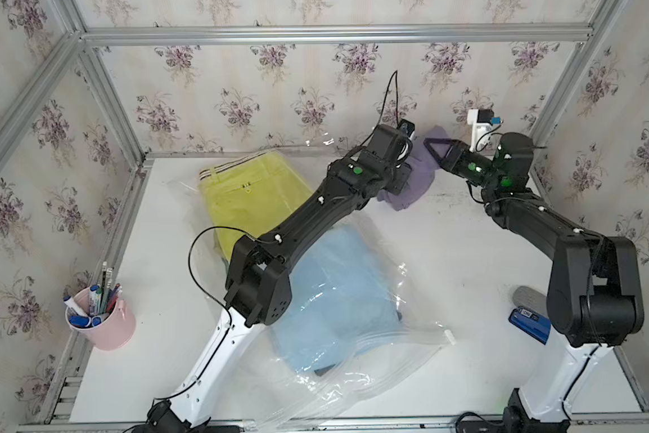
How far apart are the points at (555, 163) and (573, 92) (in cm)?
21.6
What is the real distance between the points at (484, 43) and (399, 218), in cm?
48.8
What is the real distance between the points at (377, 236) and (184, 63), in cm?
65.2
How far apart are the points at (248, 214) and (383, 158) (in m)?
0.40
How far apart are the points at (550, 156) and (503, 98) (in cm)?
23.8
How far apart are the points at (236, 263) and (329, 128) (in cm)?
66.8
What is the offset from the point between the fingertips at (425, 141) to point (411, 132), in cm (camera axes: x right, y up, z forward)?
-4.4, 0.9, -6.6
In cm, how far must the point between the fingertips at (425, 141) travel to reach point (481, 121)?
12.3
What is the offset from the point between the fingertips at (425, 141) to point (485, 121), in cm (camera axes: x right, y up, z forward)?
10.2, 2.9, -7.5
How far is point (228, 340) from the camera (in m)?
0.63
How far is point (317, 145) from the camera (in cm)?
120.6
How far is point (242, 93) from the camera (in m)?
1.12
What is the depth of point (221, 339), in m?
0.64
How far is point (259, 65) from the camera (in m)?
1.06
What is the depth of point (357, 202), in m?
0.70
